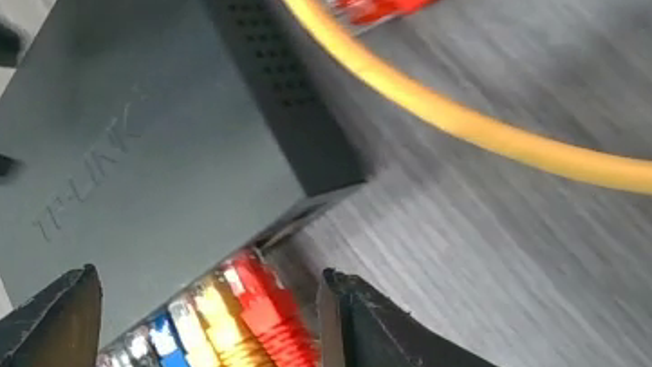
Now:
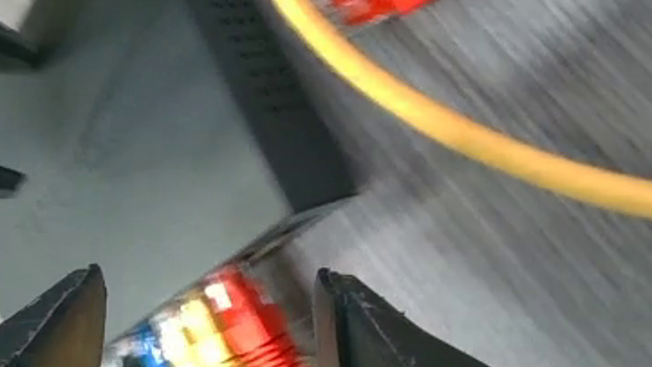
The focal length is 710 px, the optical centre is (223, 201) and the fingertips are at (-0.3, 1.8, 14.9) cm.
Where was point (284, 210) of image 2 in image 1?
[296, 195]
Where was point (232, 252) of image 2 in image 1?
[245, 238]
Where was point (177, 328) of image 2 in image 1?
[194, 313]
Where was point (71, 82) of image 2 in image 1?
[86, 82]
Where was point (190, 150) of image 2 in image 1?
[205, 145]
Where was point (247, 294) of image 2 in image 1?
[260, 279]
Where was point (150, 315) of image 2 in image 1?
[168, 301]
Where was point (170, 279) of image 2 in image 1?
[186, 267]
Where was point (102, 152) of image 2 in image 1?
[118, 148]
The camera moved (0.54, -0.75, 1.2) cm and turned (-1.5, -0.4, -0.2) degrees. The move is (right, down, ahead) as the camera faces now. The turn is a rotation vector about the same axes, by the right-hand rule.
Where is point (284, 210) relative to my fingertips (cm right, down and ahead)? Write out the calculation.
Same point in image 1: (296, 195)
Lens distortion: small
With the camera's turn undone = (296, 195) rotated by (1.5, 0.4, 0.2) degrees = (301, 177)
Parallax in y = 177 - 210 = -33 px
Pixels from centre = 177 - 201 = -24 px
Depth = (focal length · move down - pixels from centre · move ahead) / parallax = (710 · (-0.75) - (-24) · 1.2) / (-33) = (-532.5 - (-28.8)) / (-33) = -503.7 / (-33) = 15.3 cm
Right of the camera = (x - centre x) · depth / focal length = (284 - 223) · 15.3 / 710 = 1.3 cm
Down from the camera = (y - centre y) · depth / focal length = (210 - 201) · 15.3 / 710 = 0.2 cm
Offset = (right, down, depth) - fingertips = (1.3, 0.2, 15.3) - (-0.3, 1.8, 14.9) = (1.6, -1.6, 0.4) cm
Would closing now pinch that exact spot? maybe
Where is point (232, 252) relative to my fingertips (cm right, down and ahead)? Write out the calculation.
Same point in image 1: (245, 238)
Lens distortion: small
With the camera's turn undone = (245, 238) rotated by (1.5, 0.4, 0.2) degrees = (250, 219)
Parallax in y = 219 - 252 = -33 px
Pixels from centre = 219 - 201 = 18 px
Depth = (focal length · move down - pixels from centre · move ahead) / parallax = (710 · (-0.75) - 18 · 1.2) / (-33) = (-532.5 - 21.6) / (-33) = -554.1 / (-33) = 16.8 cm
Right of the camera = (x - centre x) · depth / focal length = (232 - 223) · 16.8 / 710 = 0.2 cm
Down from the camera = (y - centre y) · depth / focal length = (252 - 201) · 16.8 / 710 = 1.2 cm
Offset = (right, down, depth) - fingertips = (0.2, 1.2, 16.8) - (-0.3, 1.8, 14.9) = (0.5, -0.6, 1.9) cm
Would closing now pinch that exact spot? no
